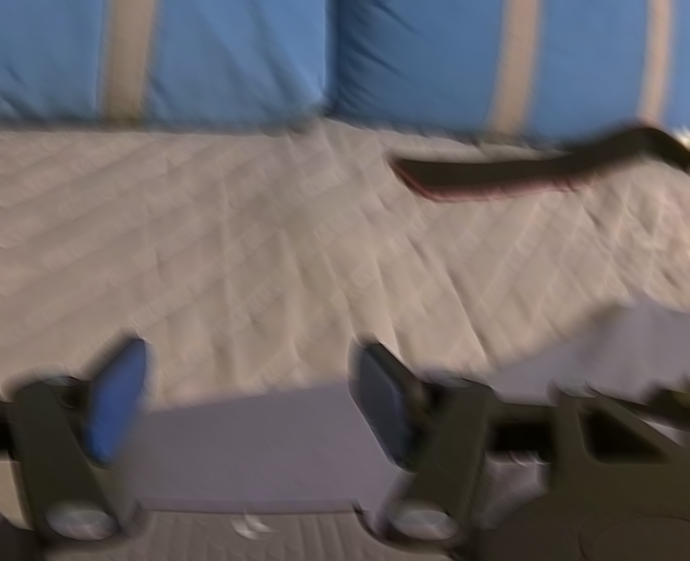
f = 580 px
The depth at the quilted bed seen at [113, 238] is 40 cm.
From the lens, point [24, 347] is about 31 cm away.
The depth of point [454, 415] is 10 cm.
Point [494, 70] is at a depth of 57 cm.
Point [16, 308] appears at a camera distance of 33 cm.
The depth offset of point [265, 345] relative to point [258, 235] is -7 cm.
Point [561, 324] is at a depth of 43 cm.
